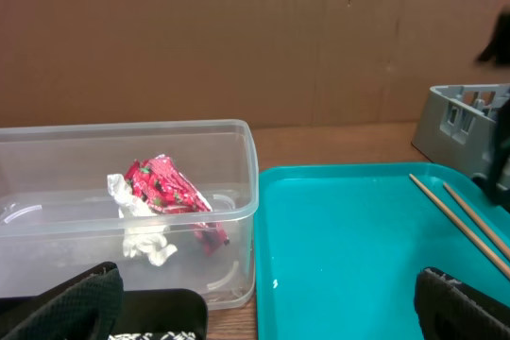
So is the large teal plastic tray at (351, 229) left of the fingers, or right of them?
right

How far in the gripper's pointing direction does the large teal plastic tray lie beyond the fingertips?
0.217 metres

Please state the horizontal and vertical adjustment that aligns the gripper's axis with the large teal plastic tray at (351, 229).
0.094 metres to the right, 0.145 metres down

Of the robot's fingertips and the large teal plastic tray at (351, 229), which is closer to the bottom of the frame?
the robot's fingertips

